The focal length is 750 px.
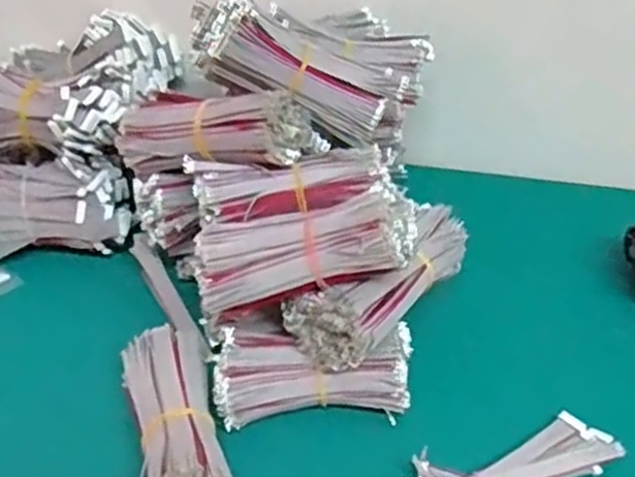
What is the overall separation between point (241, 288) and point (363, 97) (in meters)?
0.12

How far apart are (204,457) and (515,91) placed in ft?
1.08

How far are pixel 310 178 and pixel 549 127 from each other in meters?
0.22

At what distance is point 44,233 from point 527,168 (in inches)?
12.88

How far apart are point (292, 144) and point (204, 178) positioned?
4.8 centimetres

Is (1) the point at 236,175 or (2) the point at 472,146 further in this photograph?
(2) the point at 472,146

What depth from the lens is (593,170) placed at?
52.3cm

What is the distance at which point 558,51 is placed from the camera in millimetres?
504

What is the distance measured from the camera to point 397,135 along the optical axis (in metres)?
0.43

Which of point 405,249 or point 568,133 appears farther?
point 568,133

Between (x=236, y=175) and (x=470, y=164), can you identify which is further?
(x=470, y=164)

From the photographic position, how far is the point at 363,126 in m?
0.39

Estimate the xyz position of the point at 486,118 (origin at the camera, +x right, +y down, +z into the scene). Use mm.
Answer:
(117, -83, 520)

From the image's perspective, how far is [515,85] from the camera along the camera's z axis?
20.17 inches

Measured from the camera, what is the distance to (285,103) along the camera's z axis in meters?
0.37

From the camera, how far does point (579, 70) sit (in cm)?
50.7

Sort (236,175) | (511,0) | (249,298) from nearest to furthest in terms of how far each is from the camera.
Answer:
(249,298), (236,175), (511,0)

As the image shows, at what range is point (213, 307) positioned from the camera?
34.0cm

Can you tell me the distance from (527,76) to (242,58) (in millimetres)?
228

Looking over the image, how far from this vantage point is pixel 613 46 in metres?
0.50

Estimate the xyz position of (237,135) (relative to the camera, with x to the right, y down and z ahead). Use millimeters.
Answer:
(-39, -51, 371)

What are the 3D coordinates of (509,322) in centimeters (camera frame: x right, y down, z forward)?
(11.0, 4.8, 43.4)

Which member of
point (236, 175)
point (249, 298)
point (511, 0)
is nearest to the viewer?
point (249, 298)
